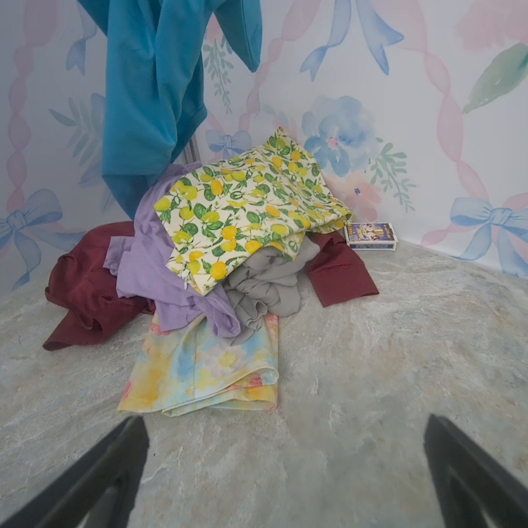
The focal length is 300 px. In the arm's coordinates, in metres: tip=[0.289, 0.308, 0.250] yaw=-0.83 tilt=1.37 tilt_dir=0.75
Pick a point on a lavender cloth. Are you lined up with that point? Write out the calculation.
Lavender cloth: pixel (137, 255)
Spot straight below the gripper: below the picture
Offset right in the picture ≈ -0.221 m
Offset up in the picture ≈ 0.310 m
Picture right, in the arm's axes = (cos(yaw), sin(yaw)) = (cos(-0.83), sin(-0.83)) = (0.675, -0.738)
Picture up, in the arm's axes = (-sin(yaw), cos(yaw)) = (0.738, 0.675)
Move = offset right * picture right + offset up * picture up = -0.221 * (0.675, -0.738) + 0.310 * (0.738, 0.675) = (0.080, 0.372) m
Goal = tip + move = (0.289, 0.308) + (0.080, 0.372) = (0.369, 0.680) m
Distance to move = sqrt(0.080^2 + 0.372^2) = 0.381 m
Lined up (within 0.02 m)? 0.381 >= 0.02, so no
